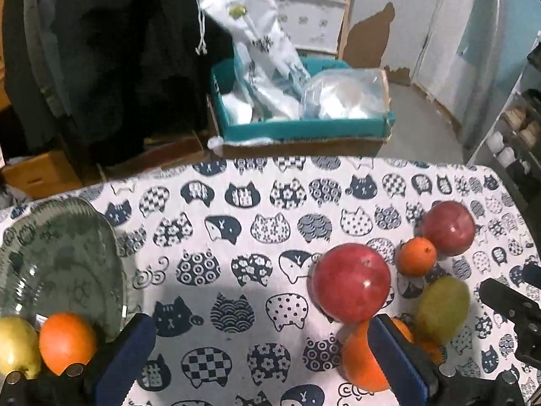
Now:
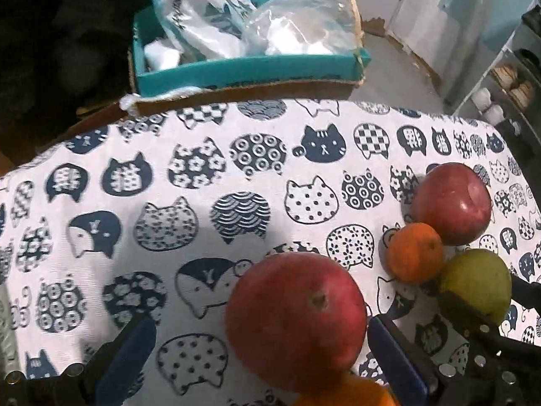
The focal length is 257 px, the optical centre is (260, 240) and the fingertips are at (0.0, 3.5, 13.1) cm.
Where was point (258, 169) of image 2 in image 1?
[325, 201]
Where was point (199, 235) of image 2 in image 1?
[291, 236]
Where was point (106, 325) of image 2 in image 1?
[233, 282]
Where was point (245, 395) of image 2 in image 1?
[317, 335]
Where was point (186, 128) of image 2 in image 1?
[280, 171]
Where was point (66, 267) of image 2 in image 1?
[206, 245]
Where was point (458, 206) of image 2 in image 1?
[449, 230]
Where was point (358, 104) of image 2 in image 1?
[385, 160]
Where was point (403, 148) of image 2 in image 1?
[415, 190]
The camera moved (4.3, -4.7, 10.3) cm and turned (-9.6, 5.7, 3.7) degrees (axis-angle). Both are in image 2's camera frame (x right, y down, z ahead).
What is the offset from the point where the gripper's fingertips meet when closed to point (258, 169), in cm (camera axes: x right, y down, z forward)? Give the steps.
Match in image 1: (325, 201)
Lens distortion: too large to triangulate
Depth by eye ≈ 17.8 cm
Right of the camera ≈ -0.1 cm
Down from the camera ≈ -5.1 cm
From the fingertips = (right, down, depth) - fingertips = (-0.1, -5.1, 17.8) - (0.0, 3.5, 13.1) = (-0.1, -8.6, 4.7) cm
Between the fingers? no
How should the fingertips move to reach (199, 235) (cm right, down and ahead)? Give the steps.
Match in image 1: (291, 236)
Lens distortion: small
Corrected for the turn = (291, 236) rotated by (9.6, -5.7, -3.7) degrees = (264, 191)
Shift in x = 264 - 199 = 65 px
Pixels from centre = 264 - 260 = 4 px
Depth = (focal length · move right - pixels from centre · move ahead) / shift = (257 · 4.3 - 4 · 10.3) / 65 = (1105.1 - 41.2) / 65 = 1063.9 / 65 = 16.4 cm
Right of the camera = (x - centre x) · depth / focal length = (199 - 260) · 16.4 / 257 = -3.9 cm
Down from the camera = (y - centre y) · depth / focal length = (235 - 240) · 16.4 / 257 = -0.3 cm
From the fingertips = (right, down, depth) - fingertips = (-3.9, -0.3, 16.4) - (0.0, 3.5, 13.1) = (-3.9, -3.8, 3.3) cm
Between the fingers? no
